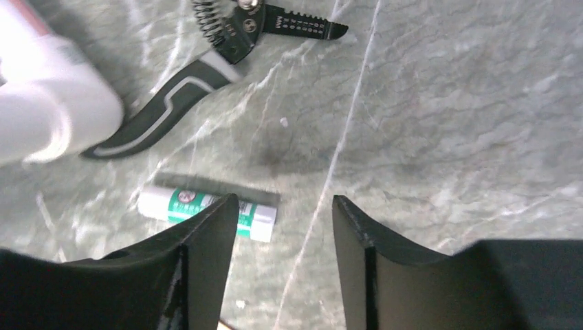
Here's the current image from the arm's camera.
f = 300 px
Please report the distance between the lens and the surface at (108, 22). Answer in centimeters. Around 15.5 centimeters.
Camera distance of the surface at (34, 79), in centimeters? About 12.5 centimeters from the camera.
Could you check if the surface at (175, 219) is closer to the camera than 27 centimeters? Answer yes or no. Yes.
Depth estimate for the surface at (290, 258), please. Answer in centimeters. The camera is 19.4 centimeters from the surface at (290, 258).
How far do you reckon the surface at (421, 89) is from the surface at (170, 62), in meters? About 0.135 meters.
